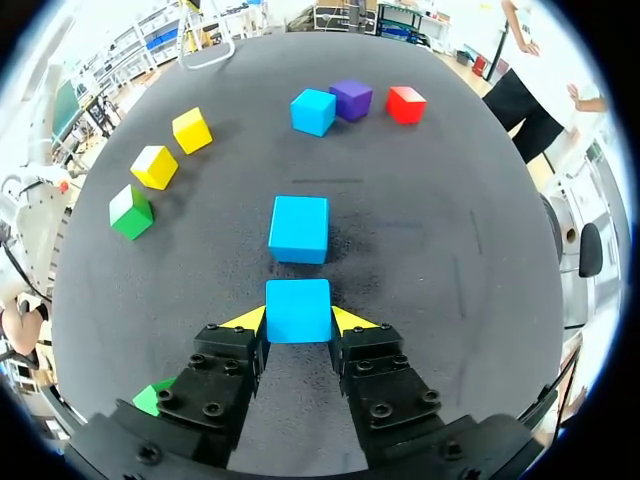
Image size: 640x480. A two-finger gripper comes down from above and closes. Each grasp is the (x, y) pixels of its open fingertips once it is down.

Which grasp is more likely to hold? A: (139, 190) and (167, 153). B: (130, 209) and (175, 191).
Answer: A

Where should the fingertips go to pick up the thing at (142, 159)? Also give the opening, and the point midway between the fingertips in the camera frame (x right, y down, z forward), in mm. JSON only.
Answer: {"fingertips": [[138, 182], [180, 166]], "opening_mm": 56, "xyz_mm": [-140, -54, 159]}

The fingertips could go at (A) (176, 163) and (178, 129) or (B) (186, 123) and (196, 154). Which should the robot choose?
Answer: B

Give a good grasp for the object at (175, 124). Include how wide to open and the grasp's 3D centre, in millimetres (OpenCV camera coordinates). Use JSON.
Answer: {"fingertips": [[173, 147], [218, 123]], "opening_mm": 53, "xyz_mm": [-112, -98, 176]}

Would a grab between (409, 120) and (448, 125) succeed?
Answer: No

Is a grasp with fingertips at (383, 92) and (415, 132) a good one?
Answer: Yes

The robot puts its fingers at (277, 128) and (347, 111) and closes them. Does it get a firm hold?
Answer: No

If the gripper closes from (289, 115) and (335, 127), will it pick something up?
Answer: Yes

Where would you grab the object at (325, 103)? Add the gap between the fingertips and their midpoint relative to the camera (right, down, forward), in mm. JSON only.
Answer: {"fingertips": [[289, 108], [342, 130]], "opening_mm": 59, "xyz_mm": [8, -105, 174]}

